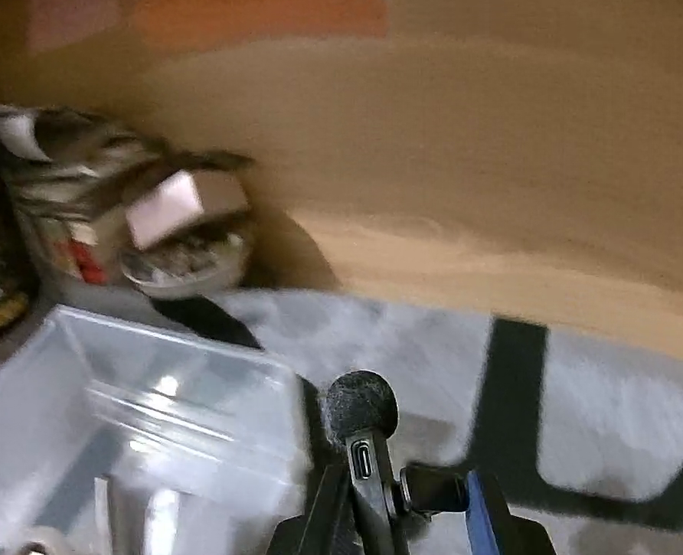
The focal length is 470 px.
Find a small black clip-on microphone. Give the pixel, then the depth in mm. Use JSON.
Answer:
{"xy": [368, 464], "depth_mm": 117}

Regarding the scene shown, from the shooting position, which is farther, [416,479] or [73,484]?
[73,484]

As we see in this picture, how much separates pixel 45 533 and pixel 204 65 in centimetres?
34.0

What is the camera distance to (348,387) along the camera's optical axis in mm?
134

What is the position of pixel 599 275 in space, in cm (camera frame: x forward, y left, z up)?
(33.6, -20.1, 0.8)

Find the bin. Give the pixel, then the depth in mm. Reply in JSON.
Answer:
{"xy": [173, 396], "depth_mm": 260}

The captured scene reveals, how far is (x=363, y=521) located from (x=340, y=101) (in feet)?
0.98

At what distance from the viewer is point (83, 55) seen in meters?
0.37

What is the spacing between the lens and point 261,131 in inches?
14.52

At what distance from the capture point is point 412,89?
31.6 cm

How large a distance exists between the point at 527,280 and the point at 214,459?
268 millimetres

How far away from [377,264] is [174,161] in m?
0.19

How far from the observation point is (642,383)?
0.27 meters

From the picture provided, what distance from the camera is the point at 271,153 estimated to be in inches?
14.85

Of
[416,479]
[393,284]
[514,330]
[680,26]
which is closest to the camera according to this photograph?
[416,479]

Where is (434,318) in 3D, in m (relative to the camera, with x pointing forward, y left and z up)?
(0.343, -0.068, -0.030)

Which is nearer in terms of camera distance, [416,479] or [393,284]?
[416,479]

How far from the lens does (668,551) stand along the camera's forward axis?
0.580ft

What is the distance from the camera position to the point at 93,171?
316 mm
